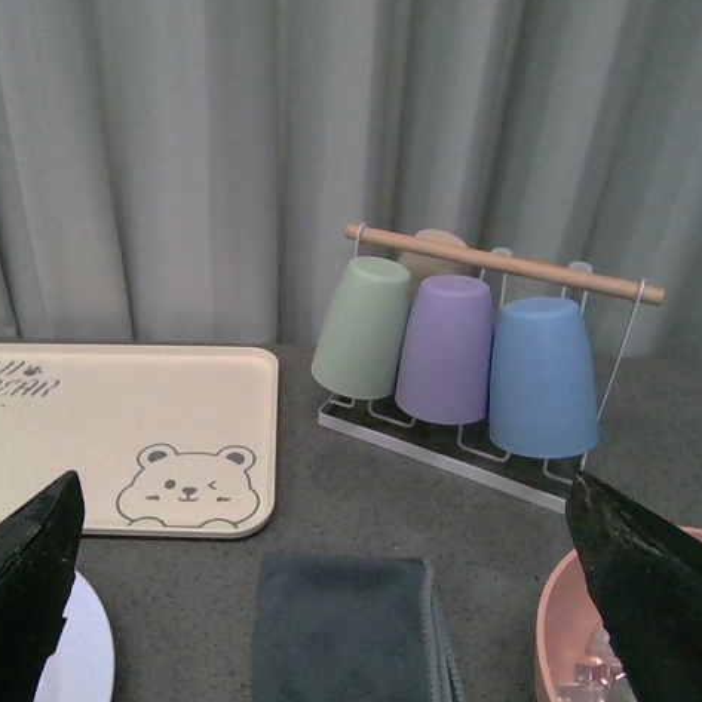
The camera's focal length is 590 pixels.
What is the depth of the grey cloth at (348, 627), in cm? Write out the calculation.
Physical size ≈ 12.2 cm
Opposite edges: (254, 627), (444, 627)
Apparent size = 444 - 254 = 190 px
Distance = focal length * physical size / apparent size = 590 * 12.2 / 190 = 37.9 cm
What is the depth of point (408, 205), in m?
0.669
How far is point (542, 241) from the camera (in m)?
0.652
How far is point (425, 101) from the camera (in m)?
0.612
